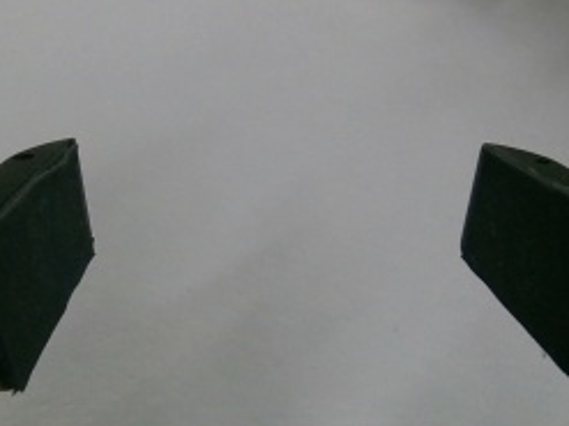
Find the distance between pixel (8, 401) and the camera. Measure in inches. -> Its depth is about 5.5 inches.
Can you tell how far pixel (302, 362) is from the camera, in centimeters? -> 16.4 centimeters.
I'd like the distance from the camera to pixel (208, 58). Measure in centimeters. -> Depth: 23.8 centimeters.
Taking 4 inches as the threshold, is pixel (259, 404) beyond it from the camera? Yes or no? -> yes
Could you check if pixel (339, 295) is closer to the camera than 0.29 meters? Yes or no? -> yes
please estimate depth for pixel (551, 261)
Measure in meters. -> About 0.084 meters from the camera.
